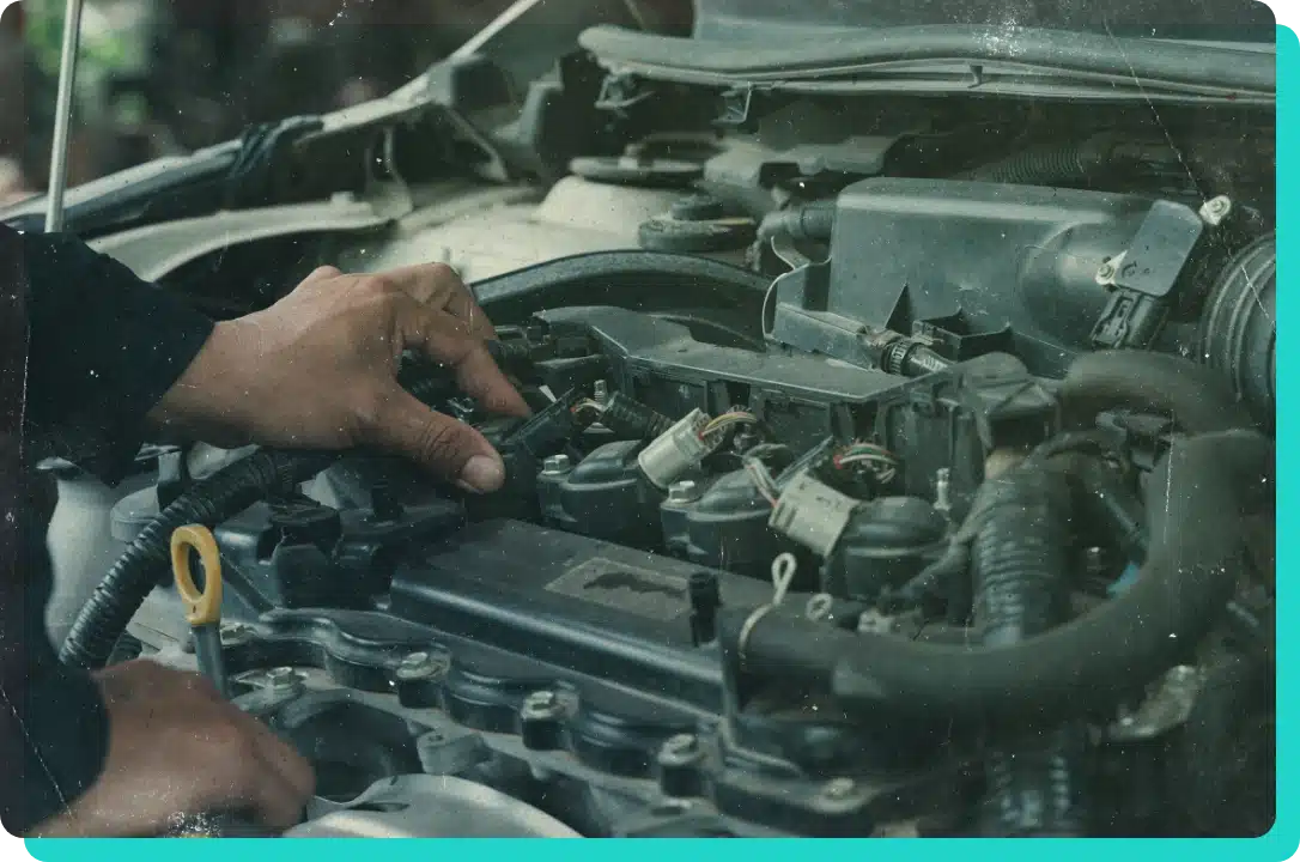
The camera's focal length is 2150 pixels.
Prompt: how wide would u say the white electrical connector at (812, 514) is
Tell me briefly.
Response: 2.8 centimetres

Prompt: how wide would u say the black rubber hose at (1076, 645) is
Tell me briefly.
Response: 3.6 centimetres

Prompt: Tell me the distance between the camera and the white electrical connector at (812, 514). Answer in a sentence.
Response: The camera is 94.8 centimetres from the white electrical connector at (812, 514).

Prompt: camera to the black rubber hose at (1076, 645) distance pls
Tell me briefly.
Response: Looks like 84.6 centimetres.

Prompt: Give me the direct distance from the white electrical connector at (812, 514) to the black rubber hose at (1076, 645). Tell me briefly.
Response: Roughly 14.8 centimetres in a straight line.

